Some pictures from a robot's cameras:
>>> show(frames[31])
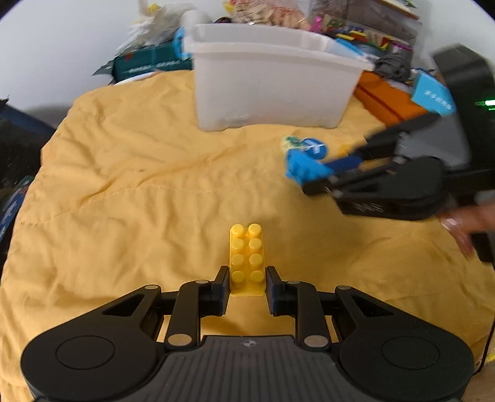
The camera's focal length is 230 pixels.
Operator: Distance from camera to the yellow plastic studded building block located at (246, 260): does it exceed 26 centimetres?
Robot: no
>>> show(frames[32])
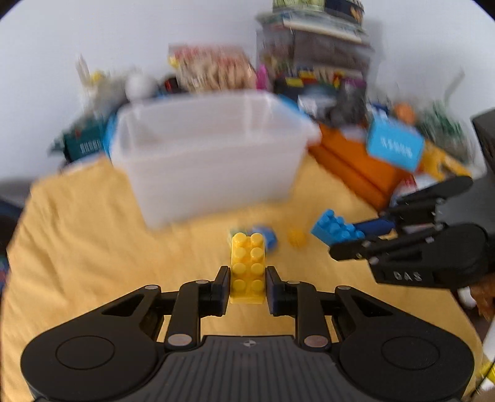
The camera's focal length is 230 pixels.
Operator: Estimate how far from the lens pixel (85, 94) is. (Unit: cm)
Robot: roughly 39.0 centimetres
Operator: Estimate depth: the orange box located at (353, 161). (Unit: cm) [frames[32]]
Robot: roughly 39.1 centimetres
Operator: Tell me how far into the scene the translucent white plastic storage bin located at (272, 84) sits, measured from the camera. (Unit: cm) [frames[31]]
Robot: roughly 26.2 centimetres
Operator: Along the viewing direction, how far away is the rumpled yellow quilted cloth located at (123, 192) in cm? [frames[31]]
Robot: roughly 21.8 centimetres
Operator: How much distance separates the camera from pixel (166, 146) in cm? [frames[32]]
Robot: roughly 37.4 centimetres
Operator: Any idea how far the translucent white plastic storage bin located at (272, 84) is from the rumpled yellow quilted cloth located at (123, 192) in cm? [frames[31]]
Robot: roughly 22.4 centimetres
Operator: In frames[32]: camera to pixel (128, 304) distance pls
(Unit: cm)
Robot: roughly 8.0 centimetres
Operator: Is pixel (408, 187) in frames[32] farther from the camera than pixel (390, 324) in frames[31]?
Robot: yes
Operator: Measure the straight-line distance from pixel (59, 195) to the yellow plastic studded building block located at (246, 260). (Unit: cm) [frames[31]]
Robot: roughly 23.7 centimetres
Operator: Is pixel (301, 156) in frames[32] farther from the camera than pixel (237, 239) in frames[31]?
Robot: yes
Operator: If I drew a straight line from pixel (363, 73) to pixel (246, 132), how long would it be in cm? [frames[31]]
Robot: roughly 35.1 centimetres
